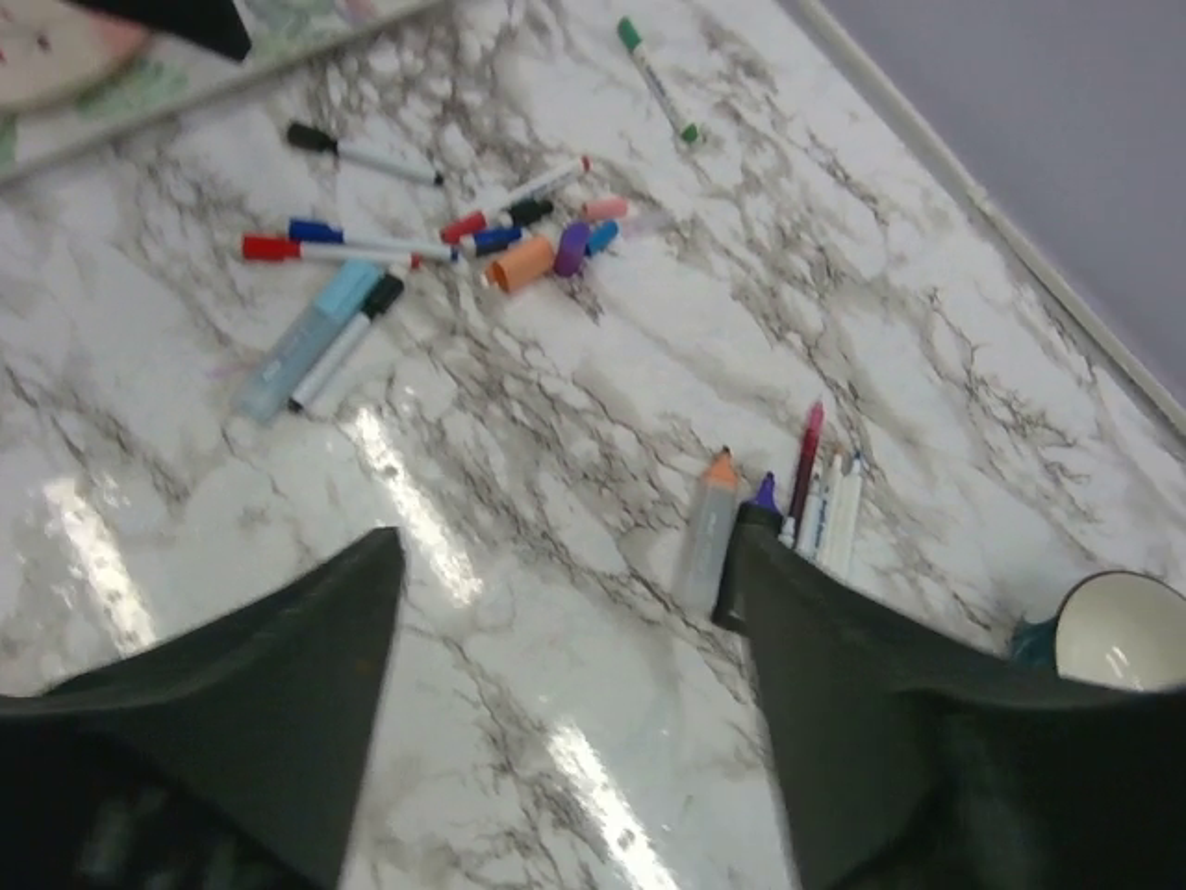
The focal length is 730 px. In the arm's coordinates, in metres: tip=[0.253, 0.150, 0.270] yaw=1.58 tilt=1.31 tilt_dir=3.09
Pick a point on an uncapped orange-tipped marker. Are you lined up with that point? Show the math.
Uncapped orange-tipped marker: at (710, 527)
Where the gripper would land, going straight down: (484, 690)
Error right in the picture ≈ 0.124 m
Error up in the picture ≈ 0.089 m
Picture right, in the arm's axes = (cos(yaw), sin(yaw)) = (cos(1.58), sin(1.58)) = (-0.009, 1.000)
Picture up, in the arm's axes = (-sin(yaw), cos(yaw)) = (-1.000, -0.009)
Move = error right × picture right + error up × picture up = 0.124 × (-0.009, 1.000) + 0.089 × (-1.000, -0.009) = (-0.090, 0.123) m
Target = tip + move = (0.253, 0.150) + (-0.090, 0.123) = (0.163, 0.273) m
Distance to move = √((-0.090)² + 0.123²) = 0.152 m
Lined up (within 0.02 m)? 0.152 ≥ 0.02, so no
